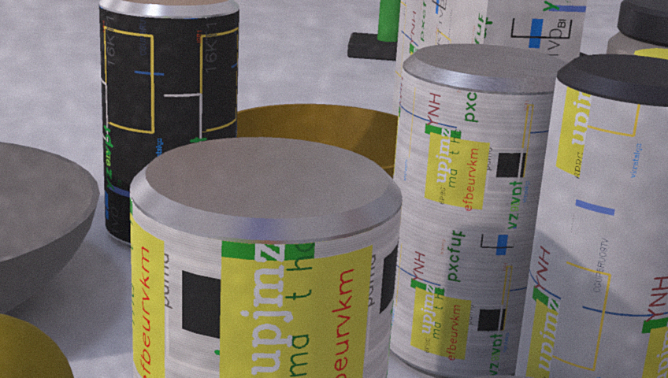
Verify: point [349, 327] has smaller depth from the camera than the can at [468, 203].
=> yes
Verify: point [49, 86] has smaller depth from the camera than point [84, 5].
=> yes
Verify: point [473, 117] has smaller depth from the camera than point [192, 330].
=> no
Give the depth of point [77, 350] relative to the camera.
=> Depth: 38 cm.
